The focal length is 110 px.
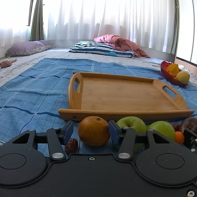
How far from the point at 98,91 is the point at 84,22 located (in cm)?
154.1

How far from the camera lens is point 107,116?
8.68 inches

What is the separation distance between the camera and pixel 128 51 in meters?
1.121

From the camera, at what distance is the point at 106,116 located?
220mm

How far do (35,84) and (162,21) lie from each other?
2.062 metres

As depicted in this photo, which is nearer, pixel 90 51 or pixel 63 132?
pixel 63 132

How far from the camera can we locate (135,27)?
4.659ft

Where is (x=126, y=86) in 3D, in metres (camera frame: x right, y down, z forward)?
(0.101, -0.041, 0.390)

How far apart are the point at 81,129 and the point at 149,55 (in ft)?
6.174

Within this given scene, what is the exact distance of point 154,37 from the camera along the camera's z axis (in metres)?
1.496

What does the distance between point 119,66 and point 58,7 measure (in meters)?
1.479

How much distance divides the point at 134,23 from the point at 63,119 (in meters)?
1.788

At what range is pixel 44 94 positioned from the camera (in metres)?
0.292

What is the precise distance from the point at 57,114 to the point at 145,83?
0.376 m

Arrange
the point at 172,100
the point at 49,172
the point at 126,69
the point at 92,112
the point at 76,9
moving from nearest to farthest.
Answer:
the point at 49,172, the point at 92,112, the point at 172,100, the point at 126,69, the point at 76,9

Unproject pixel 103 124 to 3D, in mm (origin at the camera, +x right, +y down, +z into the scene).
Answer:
(8, 38, 161)

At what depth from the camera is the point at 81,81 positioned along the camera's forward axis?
14.58 inches

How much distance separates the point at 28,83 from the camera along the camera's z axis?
13.49 inches

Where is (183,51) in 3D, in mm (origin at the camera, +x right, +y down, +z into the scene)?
(1312, -695, 1241)

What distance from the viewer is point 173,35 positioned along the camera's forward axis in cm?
143.7

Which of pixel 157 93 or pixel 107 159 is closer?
pixel 107 159

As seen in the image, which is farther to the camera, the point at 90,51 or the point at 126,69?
the point at 90,51

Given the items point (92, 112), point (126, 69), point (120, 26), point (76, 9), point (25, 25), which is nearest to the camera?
point (92, 112)
